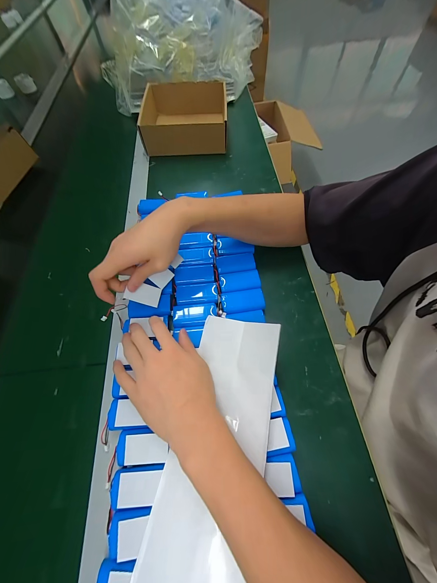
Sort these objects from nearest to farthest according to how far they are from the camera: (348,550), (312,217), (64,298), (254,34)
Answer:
1. (348,550)
2. (312,217)
3. (64,298)
4. (254,34)

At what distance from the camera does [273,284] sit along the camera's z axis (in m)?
0.383

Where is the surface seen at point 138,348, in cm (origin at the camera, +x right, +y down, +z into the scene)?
(-9.9, 7.1, 28.0)

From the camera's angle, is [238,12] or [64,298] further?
[238,12]

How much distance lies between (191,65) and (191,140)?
228mm

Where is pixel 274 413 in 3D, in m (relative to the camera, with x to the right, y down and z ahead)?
(0.070, 0.152, 0.280)

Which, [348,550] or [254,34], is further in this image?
[254,34]

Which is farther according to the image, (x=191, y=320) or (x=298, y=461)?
(x=191, y=320)

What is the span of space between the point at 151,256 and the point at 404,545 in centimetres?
54.2

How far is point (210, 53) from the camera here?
1.939 ft

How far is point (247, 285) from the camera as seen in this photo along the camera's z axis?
36.8cm

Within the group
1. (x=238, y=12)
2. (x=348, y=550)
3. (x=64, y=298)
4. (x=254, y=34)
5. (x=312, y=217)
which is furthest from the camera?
(x=254, y=34)

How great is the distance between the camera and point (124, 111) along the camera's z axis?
2.147 feet

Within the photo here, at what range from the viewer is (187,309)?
1.169ft

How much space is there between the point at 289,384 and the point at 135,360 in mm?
208

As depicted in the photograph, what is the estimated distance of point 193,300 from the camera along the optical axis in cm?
36.0

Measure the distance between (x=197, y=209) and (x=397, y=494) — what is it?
19.20 inches

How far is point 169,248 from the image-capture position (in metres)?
0.295

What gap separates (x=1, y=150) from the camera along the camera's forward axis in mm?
525

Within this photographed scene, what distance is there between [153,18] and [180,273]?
643 mm

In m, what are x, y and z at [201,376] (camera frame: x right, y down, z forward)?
(-0.019, 0.098, 0.260)

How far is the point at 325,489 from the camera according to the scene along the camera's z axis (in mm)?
259

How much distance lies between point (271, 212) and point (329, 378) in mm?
254
